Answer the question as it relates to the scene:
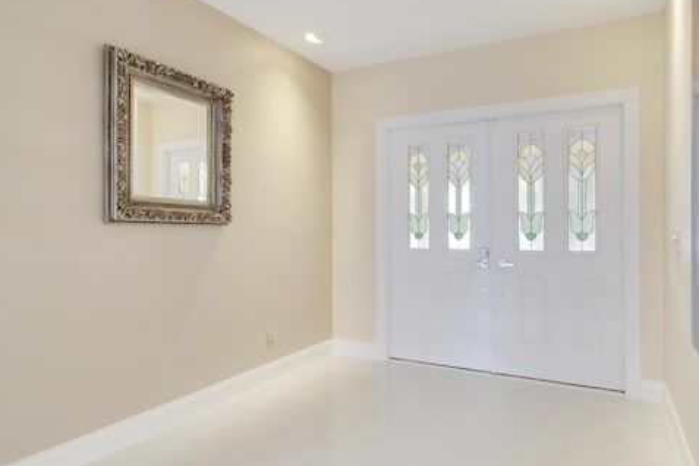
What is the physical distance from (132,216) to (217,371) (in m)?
1.24

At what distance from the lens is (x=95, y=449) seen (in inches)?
97.2

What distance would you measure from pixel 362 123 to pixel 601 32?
204 centimetres

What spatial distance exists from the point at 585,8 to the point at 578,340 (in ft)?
7.78

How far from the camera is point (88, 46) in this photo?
2.49 m

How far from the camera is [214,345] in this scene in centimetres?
321

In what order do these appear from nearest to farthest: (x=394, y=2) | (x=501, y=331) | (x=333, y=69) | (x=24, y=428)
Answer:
(x=24, y=428) → (x=394, y=2) → (x=501, y=331) → (x=333, y=69)

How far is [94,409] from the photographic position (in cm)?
248

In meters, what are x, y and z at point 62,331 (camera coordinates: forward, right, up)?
(2.36, -1.42, -0.49)

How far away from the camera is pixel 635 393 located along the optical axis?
3.15m

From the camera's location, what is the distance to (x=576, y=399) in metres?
3.14

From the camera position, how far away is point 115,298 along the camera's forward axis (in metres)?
2.60

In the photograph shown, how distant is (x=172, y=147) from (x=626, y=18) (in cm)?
322

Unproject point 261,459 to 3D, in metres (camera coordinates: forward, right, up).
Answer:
(2.40, -0.45, -1.18)

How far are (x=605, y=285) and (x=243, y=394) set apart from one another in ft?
9.11

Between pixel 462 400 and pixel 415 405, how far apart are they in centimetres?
34

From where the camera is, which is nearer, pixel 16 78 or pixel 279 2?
pixel 16 78

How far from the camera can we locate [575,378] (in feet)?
11.2

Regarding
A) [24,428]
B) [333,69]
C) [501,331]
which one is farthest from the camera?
[333,69]

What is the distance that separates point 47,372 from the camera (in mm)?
2295

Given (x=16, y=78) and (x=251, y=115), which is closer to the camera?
(x=16, y=78)

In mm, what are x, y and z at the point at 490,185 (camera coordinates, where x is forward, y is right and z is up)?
(3766, 1163, 390)

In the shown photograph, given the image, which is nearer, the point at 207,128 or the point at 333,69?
the point at 207,128
